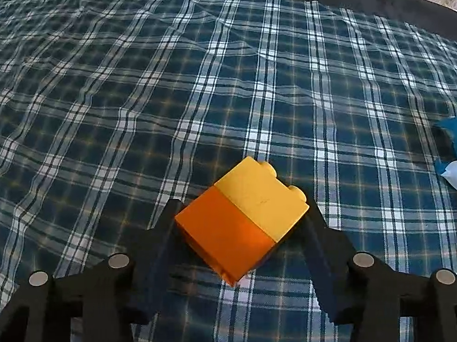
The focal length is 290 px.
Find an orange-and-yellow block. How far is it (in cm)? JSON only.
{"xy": [242, 216], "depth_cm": 9.9}
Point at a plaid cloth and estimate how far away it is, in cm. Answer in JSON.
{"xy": [46, 134], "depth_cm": 14.9}
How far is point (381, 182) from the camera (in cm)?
14.6
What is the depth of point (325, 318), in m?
0.102
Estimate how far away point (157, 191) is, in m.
0.136
